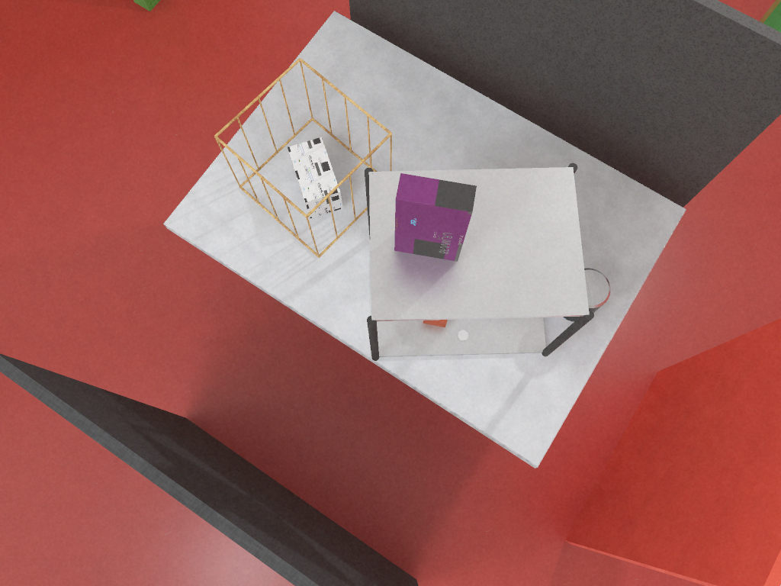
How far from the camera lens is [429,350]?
1.27 metres

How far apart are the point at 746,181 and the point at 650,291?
56.1cm

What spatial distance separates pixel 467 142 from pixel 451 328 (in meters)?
0.40

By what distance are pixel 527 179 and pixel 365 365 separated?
127.1 cm

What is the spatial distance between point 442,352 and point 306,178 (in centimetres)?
41.7

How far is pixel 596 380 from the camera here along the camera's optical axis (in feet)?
7.25

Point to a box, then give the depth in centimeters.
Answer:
[315, 176], 128.9 centimeters

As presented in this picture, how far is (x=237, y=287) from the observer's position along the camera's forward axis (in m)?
2.29

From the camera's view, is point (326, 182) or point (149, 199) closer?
point (326, 182)

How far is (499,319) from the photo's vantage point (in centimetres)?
128.6

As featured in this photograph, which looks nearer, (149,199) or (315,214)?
(315,214)

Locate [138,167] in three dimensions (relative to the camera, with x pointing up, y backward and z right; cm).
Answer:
(44.7, -241.6, -89.8)

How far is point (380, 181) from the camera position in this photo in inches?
41.54

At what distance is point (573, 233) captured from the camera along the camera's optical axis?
103.2 cm

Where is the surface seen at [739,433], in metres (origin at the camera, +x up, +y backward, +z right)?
(-0.283, -1.370, 0.705)

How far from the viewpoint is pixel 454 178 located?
1057 mm

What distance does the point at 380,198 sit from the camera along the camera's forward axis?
1047 millimetres
